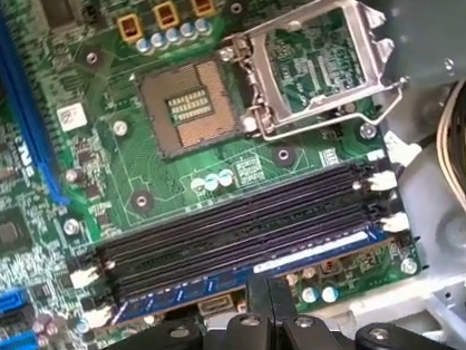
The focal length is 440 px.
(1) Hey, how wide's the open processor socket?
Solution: Something like 1.6 in.
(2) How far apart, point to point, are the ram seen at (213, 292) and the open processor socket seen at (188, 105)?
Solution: They're about 3.6 in apart.
